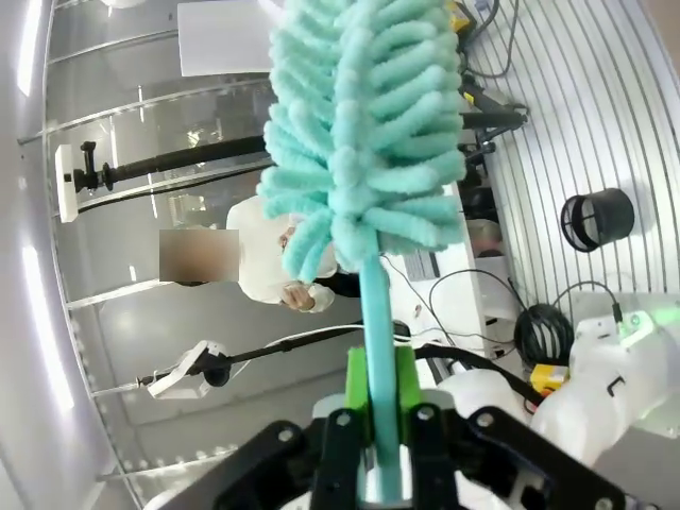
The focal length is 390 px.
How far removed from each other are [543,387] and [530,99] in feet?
1.632

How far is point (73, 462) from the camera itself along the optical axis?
6.400 ft

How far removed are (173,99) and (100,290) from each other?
1.434m

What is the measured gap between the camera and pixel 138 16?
2285 millimetres

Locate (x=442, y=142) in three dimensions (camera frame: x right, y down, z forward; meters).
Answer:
(0.036, -0.040, 0.120)

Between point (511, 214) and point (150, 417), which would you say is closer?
point (511, 214)

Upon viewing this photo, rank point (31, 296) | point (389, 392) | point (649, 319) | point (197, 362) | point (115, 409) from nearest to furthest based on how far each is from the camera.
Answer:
1. point (389, 392)
2. point (649, 319)
3. point (197, 362)
4. point (31, 296)
5. point (115, 409)

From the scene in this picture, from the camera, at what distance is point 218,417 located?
8.276 ft

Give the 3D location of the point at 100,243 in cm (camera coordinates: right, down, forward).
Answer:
(-159.1, -15.1, 233.3)

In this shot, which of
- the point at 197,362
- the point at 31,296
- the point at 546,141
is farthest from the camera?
the point at 31,296

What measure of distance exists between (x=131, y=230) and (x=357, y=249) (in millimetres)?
2641

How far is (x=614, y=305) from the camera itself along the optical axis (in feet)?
1.484

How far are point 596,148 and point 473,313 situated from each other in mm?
425

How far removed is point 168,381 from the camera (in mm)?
1124

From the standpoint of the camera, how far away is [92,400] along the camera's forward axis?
7.691 ft

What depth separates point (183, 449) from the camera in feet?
8.143

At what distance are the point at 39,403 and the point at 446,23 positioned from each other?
106.69 inches

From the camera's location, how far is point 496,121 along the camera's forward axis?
53.5 centimetres

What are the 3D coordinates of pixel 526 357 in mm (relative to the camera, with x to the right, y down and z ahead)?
(375, 177, 668)

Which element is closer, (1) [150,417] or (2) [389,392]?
(2) [389,392]

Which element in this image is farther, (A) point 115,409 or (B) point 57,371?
(A) point 115,409

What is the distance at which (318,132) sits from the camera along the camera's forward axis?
0.400 feet

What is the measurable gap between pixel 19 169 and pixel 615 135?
308.7cm
